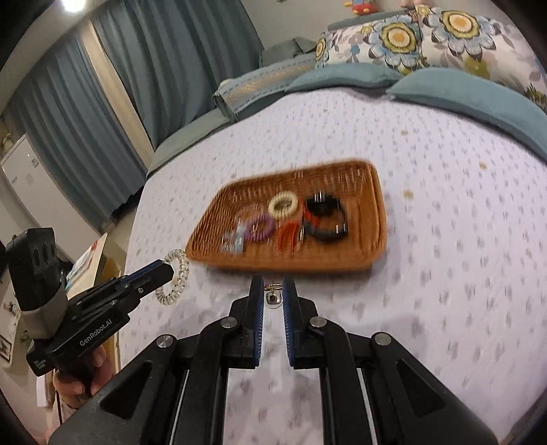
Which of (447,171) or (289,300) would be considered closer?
(289,300)

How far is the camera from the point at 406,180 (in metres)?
0.31

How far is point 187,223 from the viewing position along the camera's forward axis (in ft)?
1.56

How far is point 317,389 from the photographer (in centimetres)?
16.4

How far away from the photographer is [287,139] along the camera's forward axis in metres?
0.60

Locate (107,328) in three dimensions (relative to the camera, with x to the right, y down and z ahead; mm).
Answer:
(-116, 70, 101)

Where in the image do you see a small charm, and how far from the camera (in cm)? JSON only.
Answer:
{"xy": [274, 297], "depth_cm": 12.1}

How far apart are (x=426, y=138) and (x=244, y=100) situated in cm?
97.6

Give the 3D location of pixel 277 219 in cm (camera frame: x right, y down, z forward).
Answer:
(0.8, -1.4, 34.1)

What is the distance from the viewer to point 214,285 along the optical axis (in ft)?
1.04

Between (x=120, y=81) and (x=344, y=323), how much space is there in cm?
246.5

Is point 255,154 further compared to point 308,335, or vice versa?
point 255,154

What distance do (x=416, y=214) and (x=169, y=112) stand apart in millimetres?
2370

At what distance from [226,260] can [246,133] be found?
69.0 cm

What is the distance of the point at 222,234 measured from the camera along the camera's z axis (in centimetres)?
37.4

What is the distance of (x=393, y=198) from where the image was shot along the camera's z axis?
297 mm

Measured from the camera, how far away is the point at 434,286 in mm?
182

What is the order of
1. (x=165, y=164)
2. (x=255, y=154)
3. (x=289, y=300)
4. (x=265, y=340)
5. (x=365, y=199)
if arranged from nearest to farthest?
(x=289, y=300)
(x=265, y=340)
(x=365, y=199)
(x=255, y=154)
(x=165, y=164)
